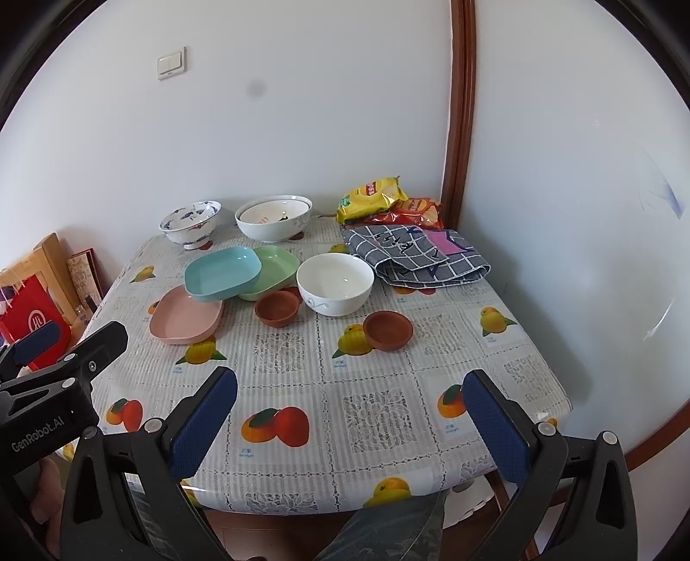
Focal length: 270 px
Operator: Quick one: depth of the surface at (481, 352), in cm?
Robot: 36.9 cm, roughly.
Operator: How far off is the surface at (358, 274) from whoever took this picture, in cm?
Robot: 45.2 cm from the camera.
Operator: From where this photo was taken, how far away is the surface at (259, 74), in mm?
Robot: 483 mm or so.
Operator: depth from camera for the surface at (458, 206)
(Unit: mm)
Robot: 768 mm, roughly.
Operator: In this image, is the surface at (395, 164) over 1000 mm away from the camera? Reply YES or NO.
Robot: NO
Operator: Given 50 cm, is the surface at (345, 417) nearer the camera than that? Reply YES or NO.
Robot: YES
